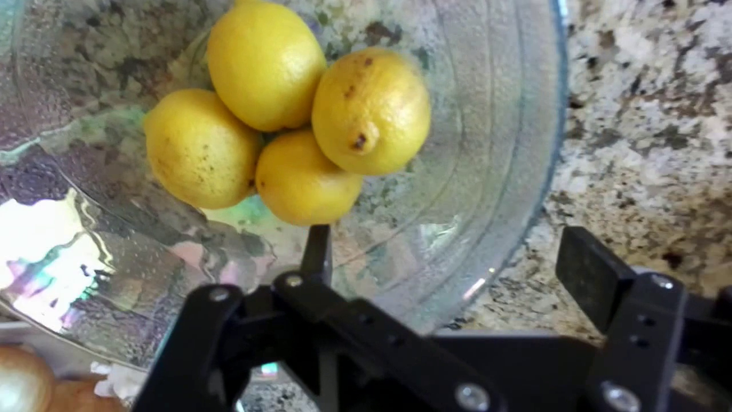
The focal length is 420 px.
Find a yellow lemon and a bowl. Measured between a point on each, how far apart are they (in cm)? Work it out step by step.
Yellow lemon: at (309, 190), depth ≈ 22.0 cm
Bowl: at (115, 47), depth ≈ 24.8 cm
Gap in the image plane ≈ 14.6 cm
Depth gap = 24.8 - 22.0 = 2.8 cm
Distance = sqrt(gap in the image plane^2 + depth gap^2) = sqrt(14.6^2 + 2.8^2) = 14.9 cm
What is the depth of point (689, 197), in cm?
29.3
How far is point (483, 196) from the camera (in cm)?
21.6
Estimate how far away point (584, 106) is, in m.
0.263
